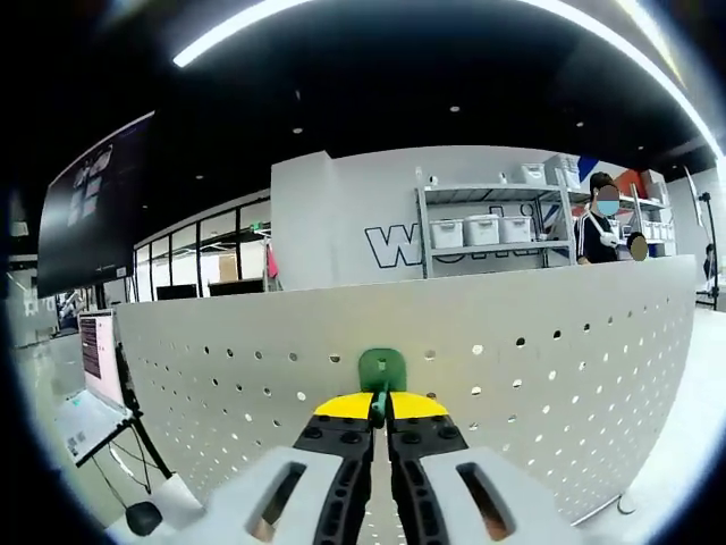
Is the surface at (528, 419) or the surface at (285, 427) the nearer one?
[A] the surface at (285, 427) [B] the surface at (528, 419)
[B] the surface at (528, 419)
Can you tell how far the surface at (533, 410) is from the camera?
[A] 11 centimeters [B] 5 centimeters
[A] 11 centimeters
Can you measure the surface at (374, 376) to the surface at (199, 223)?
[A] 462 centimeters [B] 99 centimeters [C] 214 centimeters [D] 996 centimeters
[A] 462 centimeters
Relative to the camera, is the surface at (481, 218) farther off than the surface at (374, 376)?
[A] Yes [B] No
[A] Yes
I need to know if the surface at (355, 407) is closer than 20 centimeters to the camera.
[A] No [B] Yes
[B] Yes
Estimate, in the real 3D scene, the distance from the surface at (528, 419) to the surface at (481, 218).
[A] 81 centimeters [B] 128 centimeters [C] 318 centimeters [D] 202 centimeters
[D] 202 centimeters
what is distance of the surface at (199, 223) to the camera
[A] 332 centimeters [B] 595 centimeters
[A] 332 centimeters
